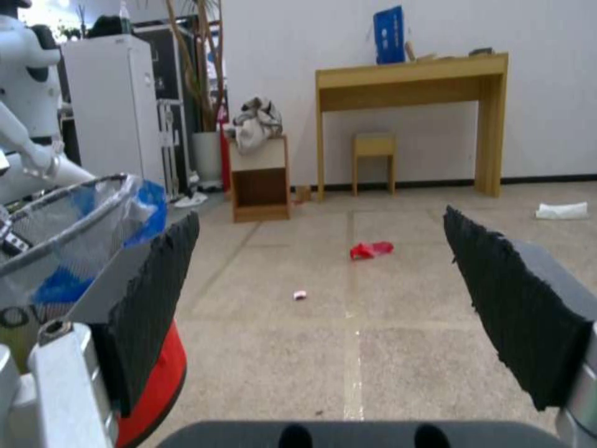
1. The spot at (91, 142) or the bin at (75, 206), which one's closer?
The bin at (75, 206).
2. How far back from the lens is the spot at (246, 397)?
0.72 m.
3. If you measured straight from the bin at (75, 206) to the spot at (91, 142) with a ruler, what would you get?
2.28 m.
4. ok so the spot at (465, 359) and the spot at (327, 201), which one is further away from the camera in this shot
The spot at (327, 201).
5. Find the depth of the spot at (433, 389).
0.70 m.
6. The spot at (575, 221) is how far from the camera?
1.68 m.
